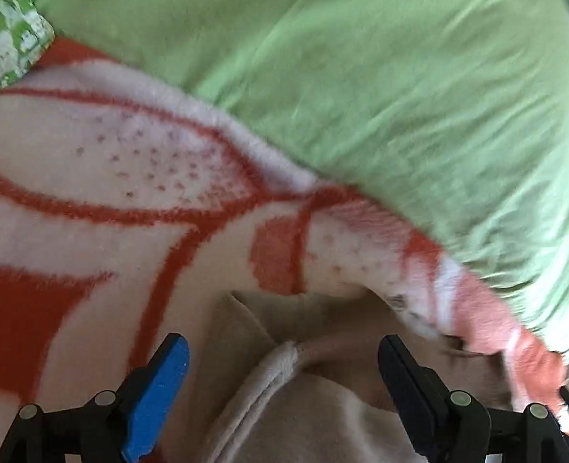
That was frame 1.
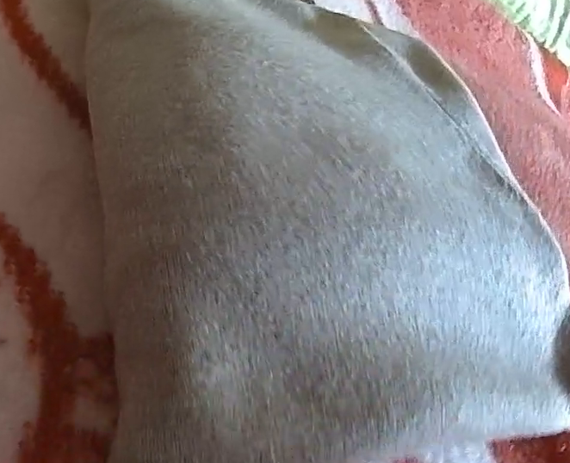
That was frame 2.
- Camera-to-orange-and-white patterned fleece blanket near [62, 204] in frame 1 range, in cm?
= 17.5
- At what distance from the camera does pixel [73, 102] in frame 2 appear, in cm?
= 24.9
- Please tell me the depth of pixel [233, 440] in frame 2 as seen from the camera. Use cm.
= 13.6
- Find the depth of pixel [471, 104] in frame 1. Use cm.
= 19.1
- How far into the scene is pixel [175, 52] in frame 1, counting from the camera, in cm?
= 20.3
